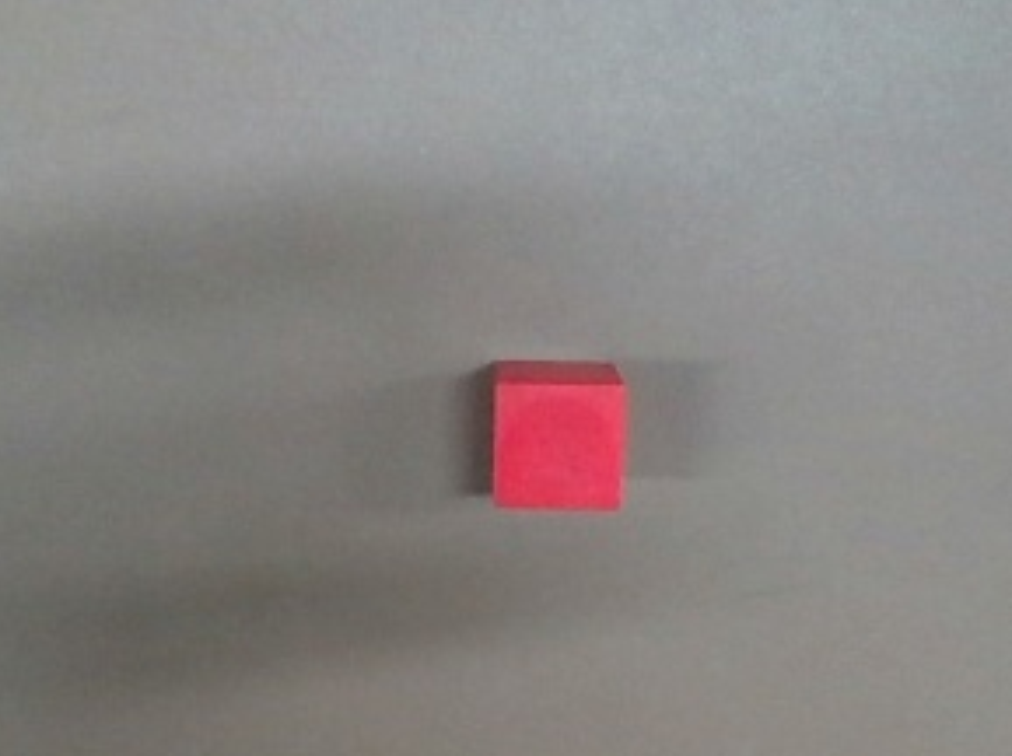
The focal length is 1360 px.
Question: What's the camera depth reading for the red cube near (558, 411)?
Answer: 36.7 centimetres or so.

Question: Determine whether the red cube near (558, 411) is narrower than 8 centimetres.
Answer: Yes.

